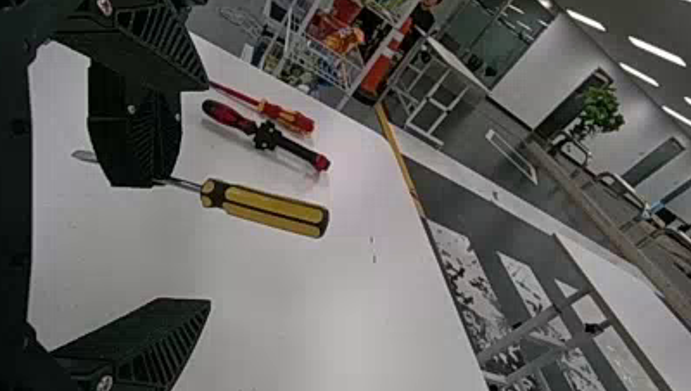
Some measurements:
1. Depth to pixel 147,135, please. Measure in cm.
23.4 cm
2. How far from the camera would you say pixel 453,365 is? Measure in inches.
17.8 in
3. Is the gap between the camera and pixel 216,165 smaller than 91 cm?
yes
